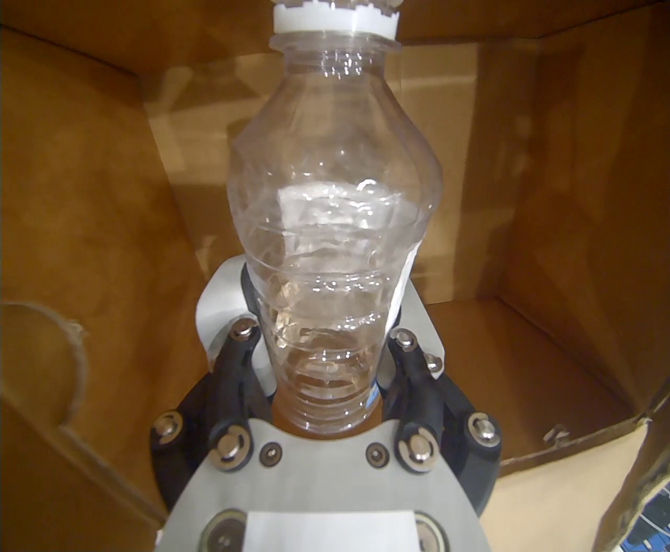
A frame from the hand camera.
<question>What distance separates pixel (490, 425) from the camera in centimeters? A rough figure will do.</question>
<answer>7 centimeters</answer>
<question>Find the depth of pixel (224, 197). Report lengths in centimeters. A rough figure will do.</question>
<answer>19 centimeters</answer>
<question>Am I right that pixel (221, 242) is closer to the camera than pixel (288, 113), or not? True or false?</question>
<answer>false</answer>
